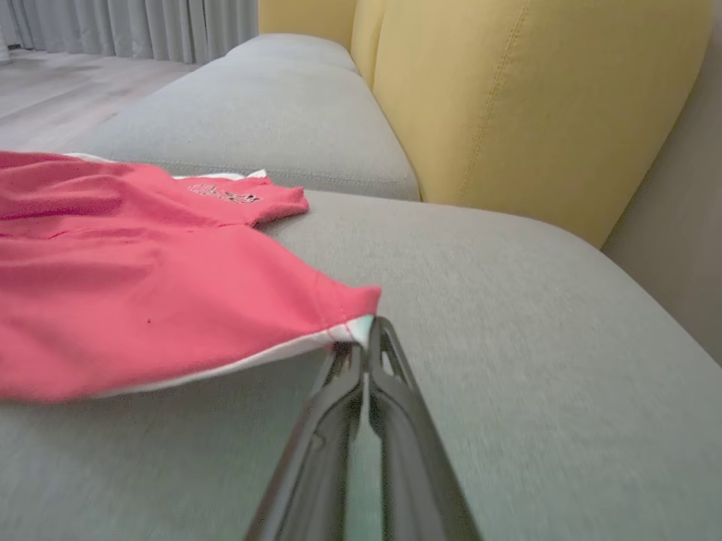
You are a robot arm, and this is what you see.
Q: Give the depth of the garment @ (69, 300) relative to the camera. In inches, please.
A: Roughly 7.4 inches.
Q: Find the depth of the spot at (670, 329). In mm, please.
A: 309 millimeters.
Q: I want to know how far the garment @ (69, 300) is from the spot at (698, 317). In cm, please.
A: It's about 70.7 centimeters.
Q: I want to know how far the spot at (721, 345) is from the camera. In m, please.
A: 0.529 meters from the camera.
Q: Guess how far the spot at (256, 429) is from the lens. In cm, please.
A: Close to 17.3 centimeters.
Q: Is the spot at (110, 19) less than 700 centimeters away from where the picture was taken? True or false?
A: true
